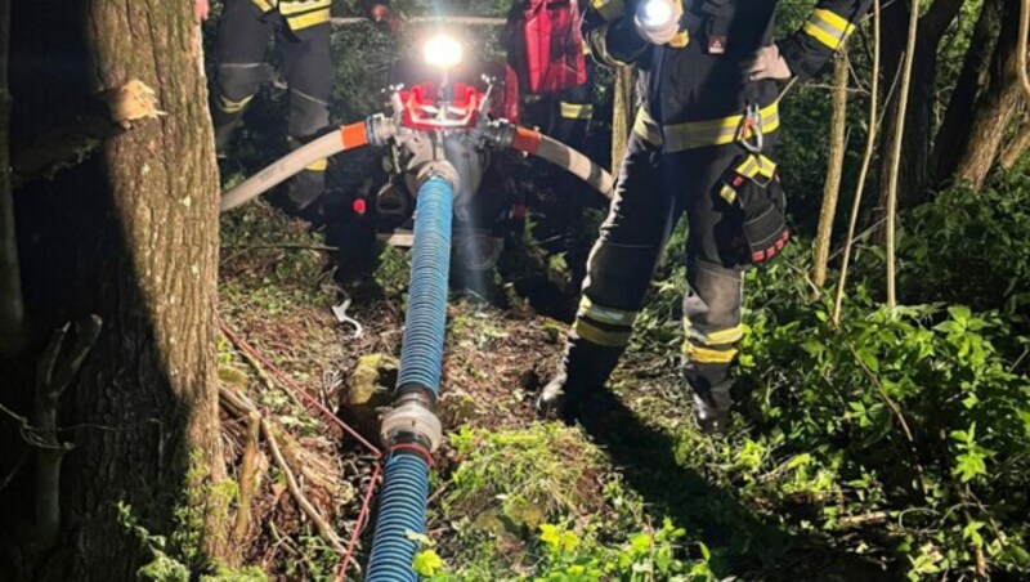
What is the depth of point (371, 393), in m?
3.580
